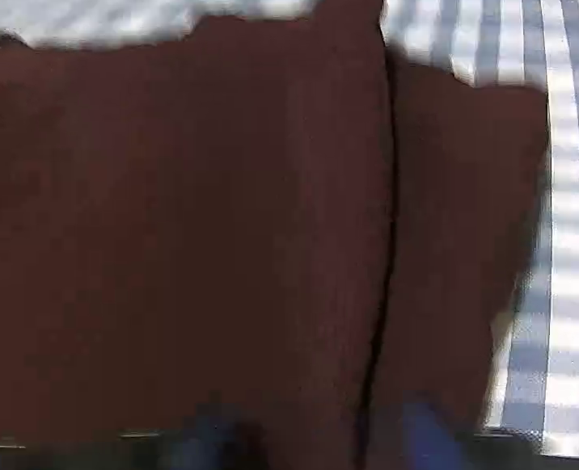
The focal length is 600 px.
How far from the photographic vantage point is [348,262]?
0.593 ft

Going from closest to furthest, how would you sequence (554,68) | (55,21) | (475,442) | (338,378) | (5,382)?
1. (475,442)
2. (338,378)
3. (5,382)
4. (554,68)
5. (55,21)

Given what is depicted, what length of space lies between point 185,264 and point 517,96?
0.559 ft

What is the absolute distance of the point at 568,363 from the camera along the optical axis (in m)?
0.197

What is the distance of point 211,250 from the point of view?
0.231 m

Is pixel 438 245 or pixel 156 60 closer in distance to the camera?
pixel 438 245

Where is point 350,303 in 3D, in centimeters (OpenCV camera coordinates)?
(1.8, 2.0, 17.3)

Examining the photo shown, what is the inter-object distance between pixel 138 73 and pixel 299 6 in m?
0.150

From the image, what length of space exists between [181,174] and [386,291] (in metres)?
0.129

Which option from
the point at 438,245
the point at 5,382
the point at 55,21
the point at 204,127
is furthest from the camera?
the point at 55,21

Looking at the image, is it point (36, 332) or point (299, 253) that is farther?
point (36, 332)

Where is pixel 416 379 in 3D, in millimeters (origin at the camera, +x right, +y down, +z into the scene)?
(34, 39, 158)

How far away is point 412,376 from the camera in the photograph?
0.159 meters

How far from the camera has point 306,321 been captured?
174mm

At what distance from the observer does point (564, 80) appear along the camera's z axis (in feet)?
1.055

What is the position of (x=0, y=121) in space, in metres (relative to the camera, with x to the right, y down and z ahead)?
(-0.183, -0.073, 0.346)

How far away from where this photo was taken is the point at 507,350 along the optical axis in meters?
0.208

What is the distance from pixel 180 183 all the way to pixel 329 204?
9.4 centimetres

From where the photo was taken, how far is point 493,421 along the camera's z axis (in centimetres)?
18.9

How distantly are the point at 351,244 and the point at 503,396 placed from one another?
0.077 meters

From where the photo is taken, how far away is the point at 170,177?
272 mm

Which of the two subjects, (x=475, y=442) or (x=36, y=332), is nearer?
(x=475, y=442)
